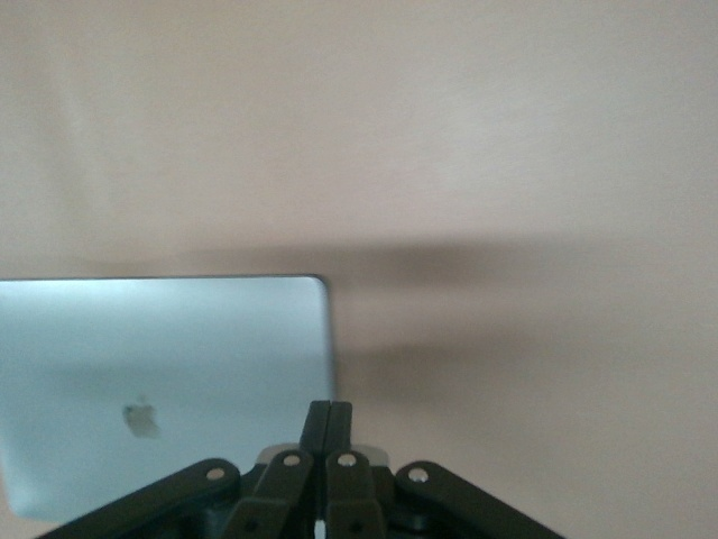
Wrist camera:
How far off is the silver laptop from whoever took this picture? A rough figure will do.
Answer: Approx. 33 cm.
